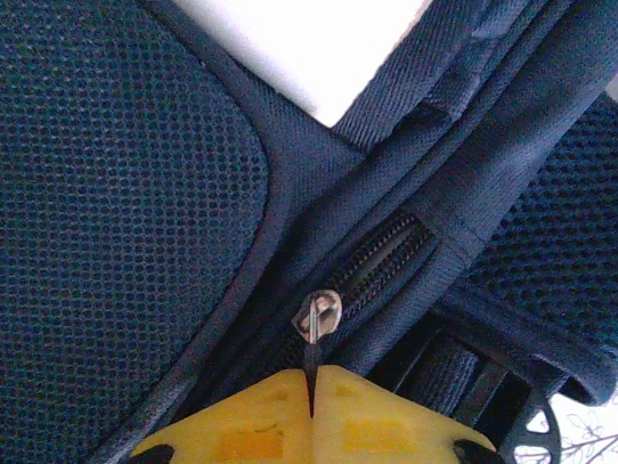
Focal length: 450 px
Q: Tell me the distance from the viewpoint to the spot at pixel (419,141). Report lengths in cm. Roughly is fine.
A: 11 cm.
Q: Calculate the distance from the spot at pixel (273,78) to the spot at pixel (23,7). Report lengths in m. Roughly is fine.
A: 0.06 m.
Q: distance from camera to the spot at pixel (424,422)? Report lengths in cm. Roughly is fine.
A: 7 cm.
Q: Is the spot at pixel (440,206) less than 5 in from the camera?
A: Yes.
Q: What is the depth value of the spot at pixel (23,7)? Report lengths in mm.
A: 95 mm.
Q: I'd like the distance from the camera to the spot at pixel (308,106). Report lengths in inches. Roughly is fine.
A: 4 in.
